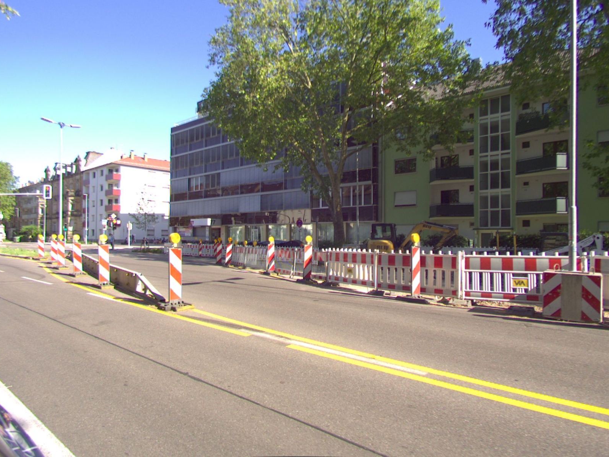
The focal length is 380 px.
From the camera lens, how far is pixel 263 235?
43079 millimetres

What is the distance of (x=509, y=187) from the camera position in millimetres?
31707

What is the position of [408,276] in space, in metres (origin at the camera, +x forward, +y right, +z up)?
(17.50, 4.79, -2.13)

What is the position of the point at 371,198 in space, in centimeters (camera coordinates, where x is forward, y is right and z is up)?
(3352, 587, 257)

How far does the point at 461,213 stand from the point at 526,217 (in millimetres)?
4280

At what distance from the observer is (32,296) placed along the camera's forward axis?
935cm

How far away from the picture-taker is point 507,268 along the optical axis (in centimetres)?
768

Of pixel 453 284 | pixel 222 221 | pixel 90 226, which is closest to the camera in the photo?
pixel 453 284

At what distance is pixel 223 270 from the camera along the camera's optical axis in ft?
57.5

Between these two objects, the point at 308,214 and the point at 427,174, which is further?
the point at 308,214

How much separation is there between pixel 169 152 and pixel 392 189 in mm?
35804

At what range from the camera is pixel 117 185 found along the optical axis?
2746 inches

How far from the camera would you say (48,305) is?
8.24 metres

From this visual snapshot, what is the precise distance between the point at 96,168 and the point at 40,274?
73.3 metres

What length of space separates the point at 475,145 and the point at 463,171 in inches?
77.3

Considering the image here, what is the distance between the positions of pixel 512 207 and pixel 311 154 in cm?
1612

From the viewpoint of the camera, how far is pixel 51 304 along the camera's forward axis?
824cm

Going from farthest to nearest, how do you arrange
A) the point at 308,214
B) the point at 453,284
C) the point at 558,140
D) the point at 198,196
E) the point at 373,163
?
the point at 198,196, the point at 308,214, the point at 373,163, the point at 558,140, the point at 453,284

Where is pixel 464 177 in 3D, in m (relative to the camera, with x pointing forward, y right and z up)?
(28.90, 12.09, 3.76)

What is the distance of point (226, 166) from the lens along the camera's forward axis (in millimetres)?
46764

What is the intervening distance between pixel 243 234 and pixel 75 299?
119ft

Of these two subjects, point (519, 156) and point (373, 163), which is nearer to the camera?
point (519, 156)

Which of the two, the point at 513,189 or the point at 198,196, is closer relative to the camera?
the point at 513,189
